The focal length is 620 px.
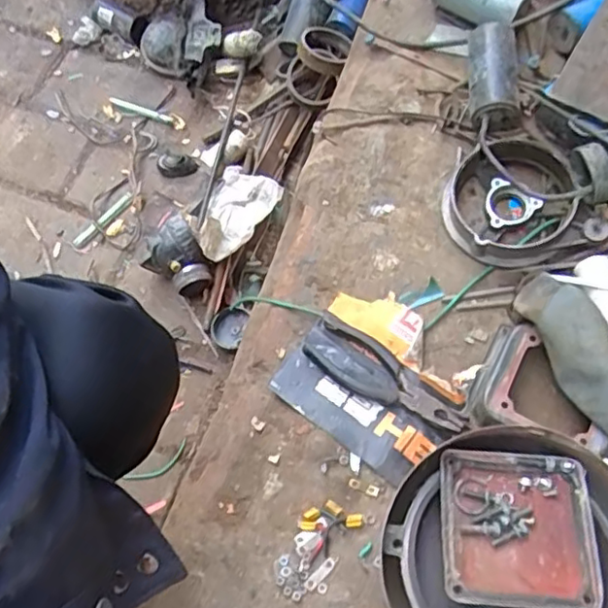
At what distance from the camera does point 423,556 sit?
475 mm

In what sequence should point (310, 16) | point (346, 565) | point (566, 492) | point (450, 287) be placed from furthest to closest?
point (310, 16)
point (450, 287)
point (346, 565)
point (566, 492)

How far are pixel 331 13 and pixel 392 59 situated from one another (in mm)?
196

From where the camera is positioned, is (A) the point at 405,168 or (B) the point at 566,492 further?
(A) the point at 405,168

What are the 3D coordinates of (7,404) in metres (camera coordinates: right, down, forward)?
(-0.132, 0.045, 0.275)

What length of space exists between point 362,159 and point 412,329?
0.704 feet

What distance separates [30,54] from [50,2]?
0.377 ft

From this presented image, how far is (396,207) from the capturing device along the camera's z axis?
2.211 feet

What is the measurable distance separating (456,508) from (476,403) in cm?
11.4

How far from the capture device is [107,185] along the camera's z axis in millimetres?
900

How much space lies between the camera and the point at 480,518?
0.479 m

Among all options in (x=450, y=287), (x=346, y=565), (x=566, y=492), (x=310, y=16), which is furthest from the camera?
(x=310, y=16)

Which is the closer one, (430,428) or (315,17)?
(430,428)

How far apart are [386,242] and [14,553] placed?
490 millimetres

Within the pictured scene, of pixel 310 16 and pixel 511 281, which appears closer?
pixel 511 281

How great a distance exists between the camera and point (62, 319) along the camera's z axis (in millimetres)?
344

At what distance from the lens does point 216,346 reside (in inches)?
31.01

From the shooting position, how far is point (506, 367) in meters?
0.549

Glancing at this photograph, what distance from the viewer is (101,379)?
0.333m

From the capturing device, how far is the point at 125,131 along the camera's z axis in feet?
3.078

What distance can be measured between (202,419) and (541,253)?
430mm

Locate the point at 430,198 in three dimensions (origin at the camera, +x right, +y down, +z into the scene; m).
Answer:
(0.137, -0.114, 0.676)

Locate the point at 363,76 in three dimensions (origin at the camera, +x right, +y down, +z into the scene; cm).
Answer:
(7.3, -27.9, 76.8)
